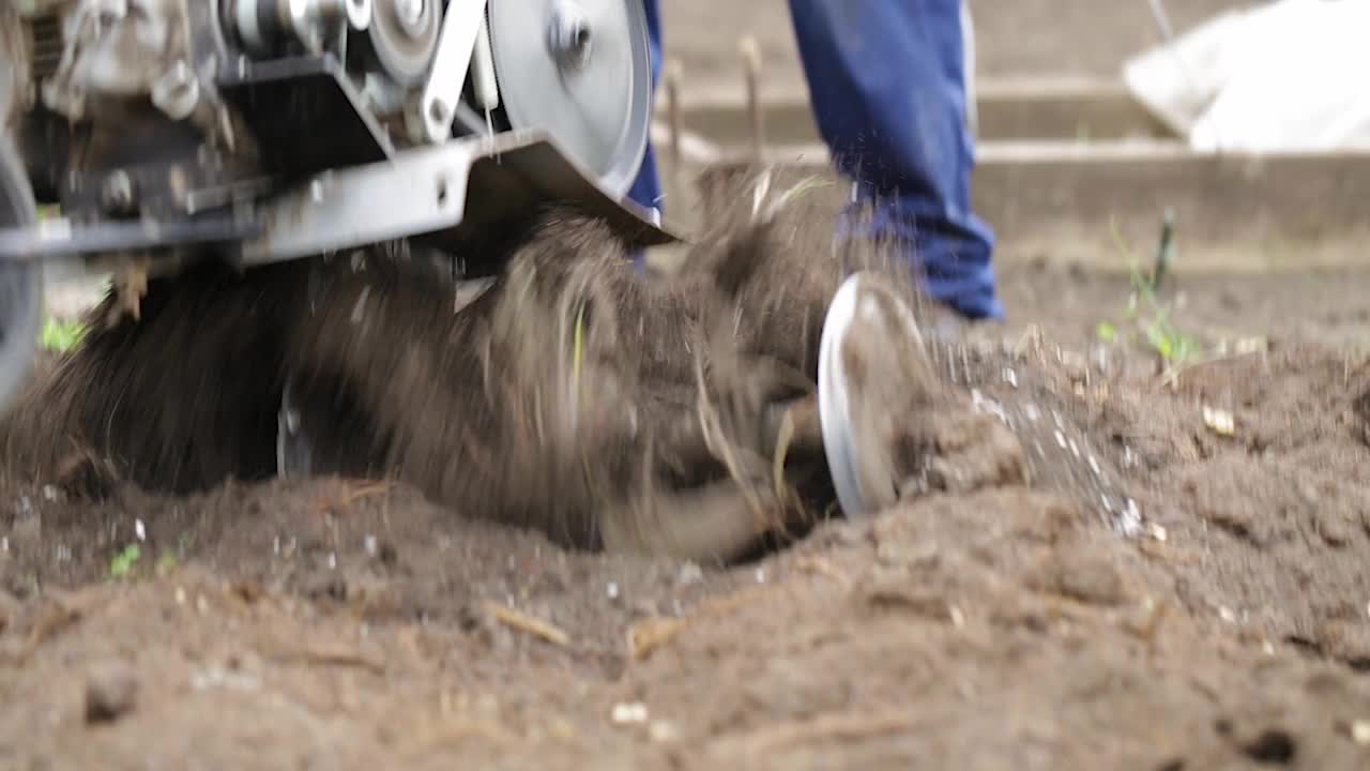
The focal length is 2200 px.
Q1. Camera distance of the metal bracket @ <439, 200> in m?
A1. 1.72m

